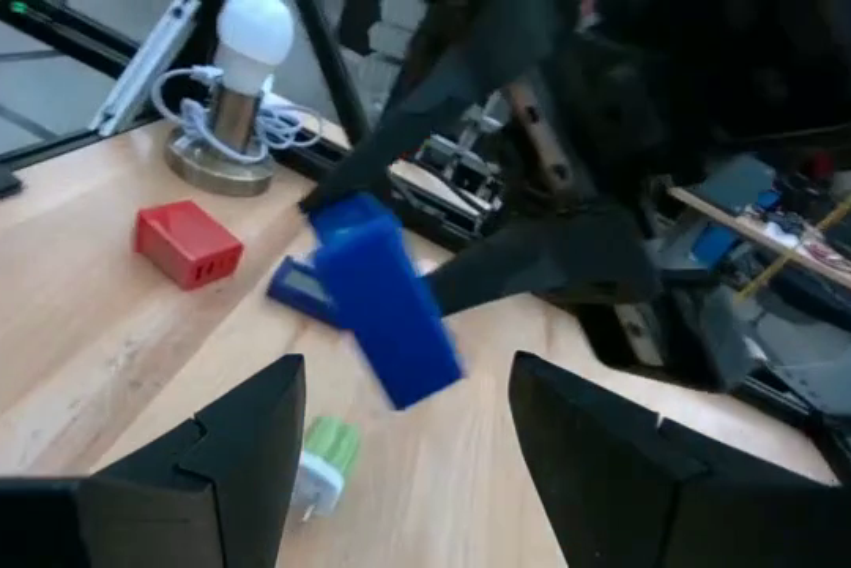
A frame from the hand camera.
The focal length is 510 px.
Distance between end-effector fingertips and the red block at (x=182, y=237)? Measure in cm.
approximately 25.0 cm
